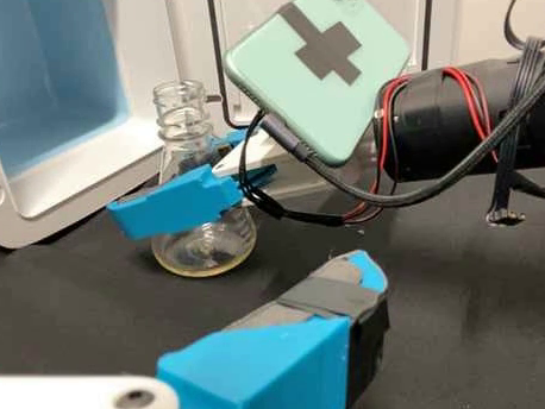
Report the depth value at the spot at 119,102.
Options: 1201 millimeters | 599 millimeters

599 millimeters

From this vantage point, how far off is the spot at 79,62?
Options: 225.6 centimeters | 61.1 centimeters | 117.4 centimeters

61.1 centimeters

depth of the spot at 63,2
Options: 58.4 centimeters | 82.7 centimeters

58.4 centimeters

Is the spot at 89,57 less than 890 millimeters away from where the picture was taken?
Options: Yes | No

Yes

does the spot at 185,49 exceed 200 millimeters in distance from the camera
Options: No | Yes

Yes

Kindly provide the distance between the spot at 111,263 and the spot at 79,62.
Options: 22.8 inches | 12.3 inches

12.3 inches

